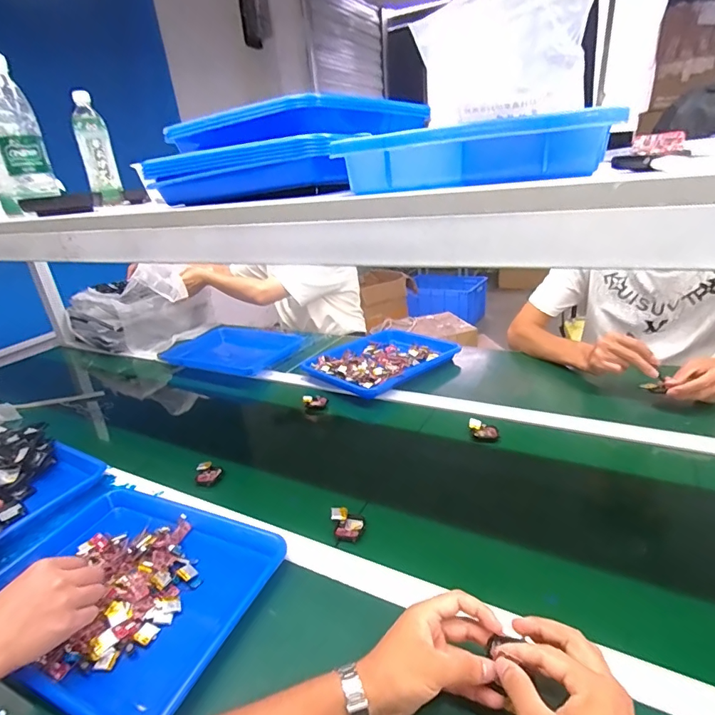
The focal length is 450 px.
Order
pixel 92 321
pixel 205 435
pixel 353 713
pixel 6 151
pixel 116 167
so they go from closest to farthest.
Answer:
1. pixel 353 713
2. pixel 6 151
3. pixel 116 167
4. pixel 92 321
5. pixel 205 435

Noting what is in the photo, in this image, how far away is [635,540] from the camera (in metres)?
1.006

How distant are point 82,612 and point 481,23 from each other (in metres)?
0.606

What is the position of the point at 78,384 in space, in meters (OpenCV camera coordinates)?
(-0.893, 0.088, 1.393)

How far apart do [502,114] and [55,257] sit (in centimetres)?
56.4

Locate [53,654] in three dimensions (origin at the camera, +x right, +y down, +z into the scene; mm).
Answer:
(-309, 302, 427)

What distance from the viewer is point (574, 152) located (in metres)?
0.339

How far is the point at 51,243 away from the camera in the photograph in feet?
1.887

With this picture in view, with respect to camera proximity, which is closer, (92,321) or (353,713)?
(353,713)

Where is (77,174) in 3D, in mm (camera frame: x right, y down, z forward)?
(-610, -397, 971)

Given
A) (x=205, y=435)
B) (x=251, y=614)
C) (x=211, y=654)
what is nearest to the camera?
(x=211, y=654)

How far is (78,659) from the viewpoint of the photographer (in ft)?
1.407

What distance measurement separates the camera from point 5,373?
1261 millimetres

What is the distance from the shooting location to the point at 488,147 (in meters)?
0.355

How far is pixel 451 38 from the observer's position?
1.053 feet

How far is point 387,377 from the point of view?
959 mm

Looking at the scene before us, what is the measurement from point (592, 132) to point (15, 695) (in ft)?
2.288

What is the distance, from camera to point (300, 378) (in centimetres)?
103.2

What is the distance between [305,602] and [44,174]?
0.741 meters

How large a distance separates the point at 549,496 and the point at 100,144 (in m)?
1.241

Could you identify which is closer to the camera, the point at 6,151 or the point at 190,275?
the point at 6,151

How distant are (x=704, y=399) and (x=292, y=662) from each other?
0.747 metres

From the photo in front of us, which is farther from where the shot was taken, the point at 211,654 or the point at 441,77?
the point at 211,654
